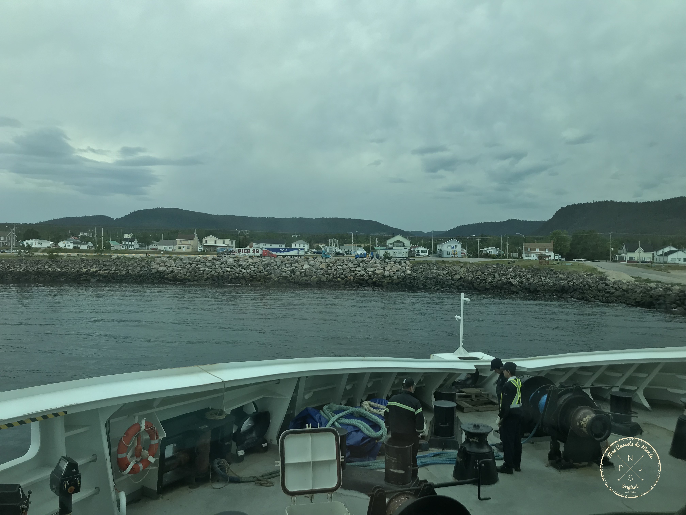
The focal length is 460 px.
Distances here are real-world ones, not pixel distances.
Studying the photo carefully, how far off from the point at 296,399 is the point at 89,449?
7.19 ft

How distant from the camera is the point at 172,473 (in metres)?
4.02

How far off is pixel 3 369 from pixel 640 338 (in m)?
30.7

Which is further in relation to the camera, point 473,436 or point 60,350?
point 60,350

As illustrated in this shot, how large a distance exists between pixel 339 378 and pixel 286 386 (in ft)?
2.89

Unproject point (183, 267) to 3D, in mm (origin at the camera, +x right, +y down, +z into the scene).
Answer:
(-20098, 1278, 58062)

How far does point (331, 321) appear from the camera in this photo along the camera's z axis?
1105 inches

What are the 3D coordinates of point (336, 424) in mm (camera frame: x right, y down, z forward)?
(-72, 1784, 4918)

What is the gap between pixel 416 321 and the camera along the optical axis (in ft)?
95.6

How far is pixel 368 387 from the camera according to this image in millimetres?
6109

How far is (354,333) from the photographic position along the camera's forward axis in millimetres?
24734

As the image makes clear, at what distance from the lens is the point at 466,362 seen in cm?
670

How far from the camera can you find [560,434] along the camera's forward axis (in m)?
4.54

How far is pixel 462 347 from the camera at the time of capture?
846cm

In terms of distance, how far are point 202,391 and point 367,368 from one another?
198 cm

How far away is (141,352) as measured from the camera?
63.7 feet

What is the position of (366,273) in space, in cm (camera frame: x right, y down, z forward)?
(289, 200, 5600)

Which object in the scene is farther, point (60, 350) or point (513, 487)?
point (60, 350)

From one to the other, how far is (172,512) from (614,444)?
12.5ft

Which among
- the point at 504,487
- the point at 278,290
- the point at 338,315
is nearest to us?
the point at 504,487

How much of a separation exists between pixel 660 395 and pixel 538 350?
15.8m

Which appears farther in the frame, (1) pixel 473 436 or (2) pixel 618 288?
(2) pixel 618 288

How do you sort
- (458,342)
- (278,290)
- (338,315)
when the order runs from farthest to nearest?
(278,290)
(338,315)
(458,342)
